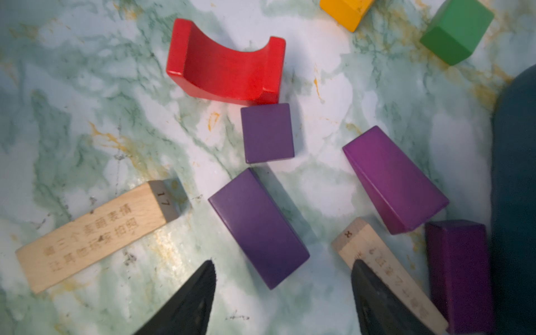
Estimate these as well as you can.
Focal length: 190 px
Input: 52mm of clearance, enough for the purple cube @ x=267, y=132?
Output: Yes.
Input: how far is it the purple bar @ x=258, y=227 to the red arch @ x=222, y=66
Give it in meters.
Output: 0.091m.
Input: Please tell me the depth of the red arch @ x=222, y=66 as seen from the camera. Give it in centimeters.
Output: 11.1cm.
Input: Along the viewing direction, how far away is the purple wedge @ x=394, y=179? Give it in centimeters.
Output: 11.6cm.
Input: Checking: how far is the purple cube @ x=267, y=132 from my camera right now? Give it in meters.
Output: 0.110m.
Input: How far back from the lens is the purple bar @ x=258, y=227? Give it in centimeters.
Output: 10.9cm.
